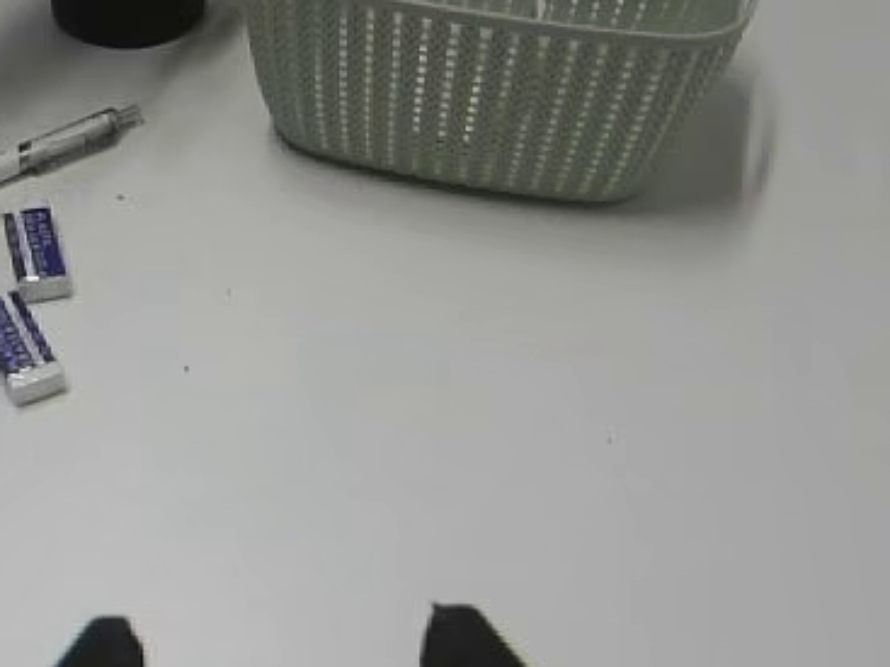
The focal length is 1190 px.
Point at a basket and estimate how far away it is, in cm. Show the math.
Position in the image: (498, 54)
Opposite edges: (255, 60), (726, 60)
Apparent size = 726 - 255 = 471 px
Physical size ≈ 18.7 cm
Depth = focal length × physical size / apparent size = 1190 × 18.7 / 471 = 47.2 cm
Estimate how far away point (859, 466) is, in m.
0.43
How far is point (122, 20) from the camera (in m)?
0.57
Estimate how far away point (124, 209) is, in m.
0.51
